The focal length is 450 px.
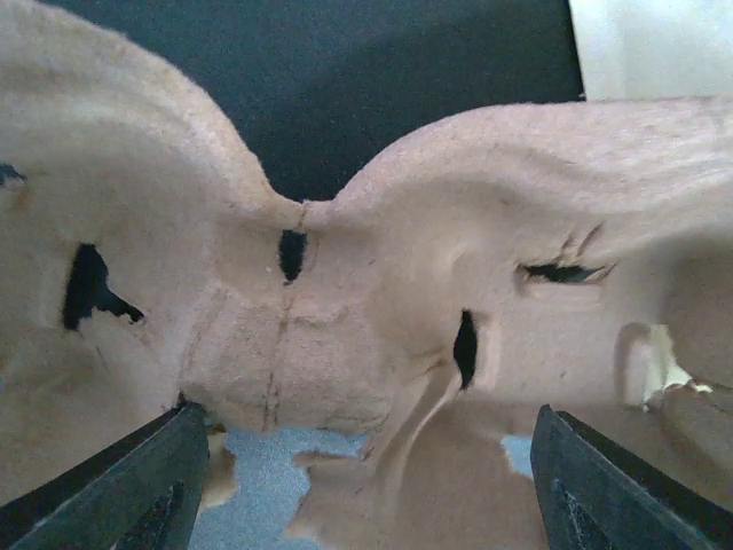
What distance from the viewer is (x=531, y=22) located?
113mm

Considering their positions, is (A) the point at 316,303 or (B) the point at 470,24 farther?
(B) the point at 470,24

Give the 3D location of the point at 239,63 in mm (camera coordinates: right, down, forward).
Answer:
(-30, -51, 105)

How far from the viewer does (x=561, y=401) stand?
0.350ft

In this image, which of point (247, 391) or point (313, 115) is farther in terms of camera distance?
point (313, 115)

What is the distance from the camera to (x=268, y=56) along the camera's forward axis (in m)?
0.106

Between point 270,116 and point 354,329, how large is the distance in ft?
0.190

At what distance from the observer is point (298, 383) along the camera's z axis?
85mm

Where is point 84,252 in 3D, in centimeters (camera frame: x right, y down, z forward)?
(-6.6, -0.6, 10.4)

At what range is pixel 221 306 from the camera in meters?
0.084

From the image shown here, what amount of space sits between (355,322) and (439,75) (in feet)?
0.224

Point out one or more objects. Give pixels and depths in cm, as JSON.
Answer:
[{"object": "brown cup carrier", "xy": [378, 288], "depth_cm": 8.6}]

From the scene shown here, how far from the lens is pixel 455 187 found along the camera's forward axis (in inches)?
3.13

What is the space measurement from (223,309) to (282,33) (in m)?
0.068

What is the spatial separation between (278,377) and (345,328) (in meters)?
0.016

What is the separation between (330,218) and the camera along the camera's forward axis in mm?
81

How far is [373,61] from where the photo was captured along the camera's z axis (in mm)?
109
